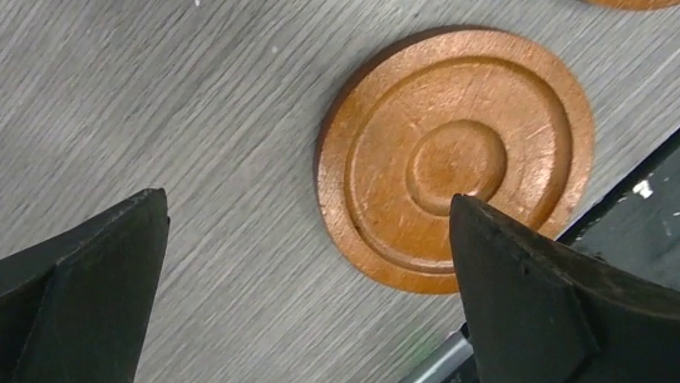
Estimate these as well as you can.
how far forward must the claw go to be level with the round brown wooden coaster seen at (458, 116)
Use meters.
about 0.053 m
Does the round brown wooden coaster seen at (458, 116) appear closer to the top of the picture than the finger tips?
yes
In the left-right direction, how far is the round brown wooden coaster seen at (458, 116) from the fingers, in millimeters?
right 55 mm
